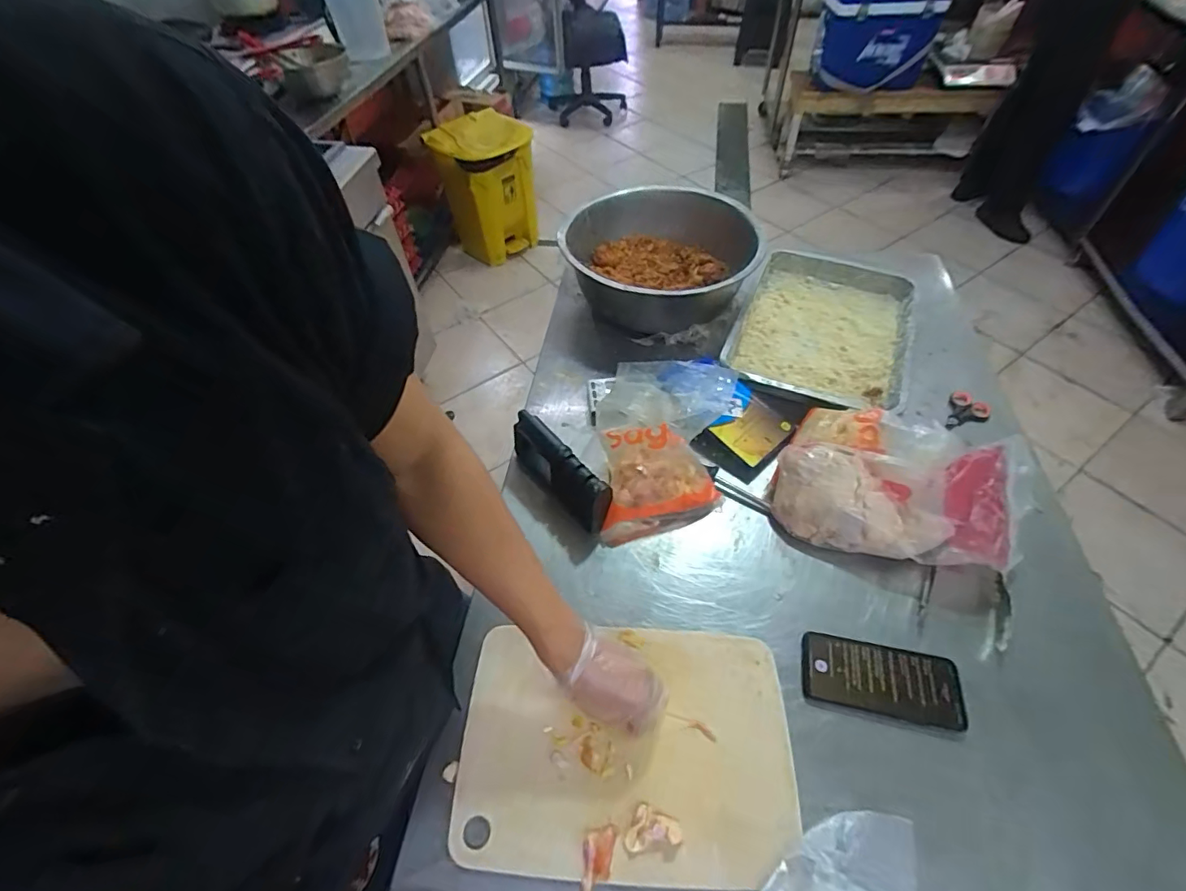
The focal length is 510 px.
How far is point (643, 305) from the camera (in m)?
0.912
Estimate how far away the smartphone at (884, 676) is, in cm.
59.0
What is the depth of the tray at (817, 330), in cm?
93.2
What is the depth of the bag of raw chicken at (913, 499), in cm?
66.8
